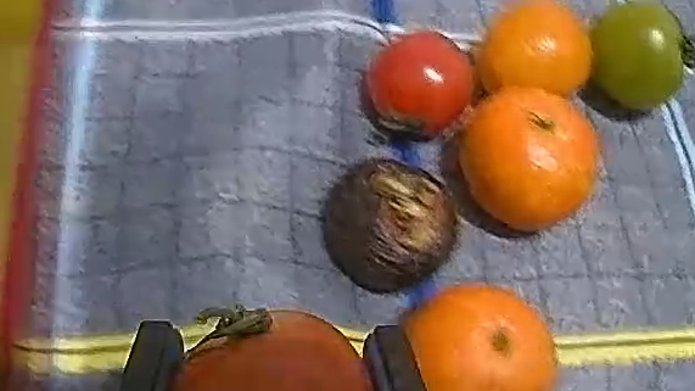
> the move from the dark brown fruit at pixel 390,218 to the red tomato at pixel 424,76 in camera left/right, up/down, forward/back? Report lengths in inches. Positive means left and up and forward.
(-0.5, 1.5, 0.8)
> Would the red tomato at pixel 424,76 turn out narrow enough for fingers spreading to 2 inches? Write 1 for yes and 0 for no.
1
> Given a maximum jaw aperture of 3 inches, is the dark brown fruit at pixel 390,218 too wide to be grasped between the jaws? Write 1 for yes and 0 for no.
0
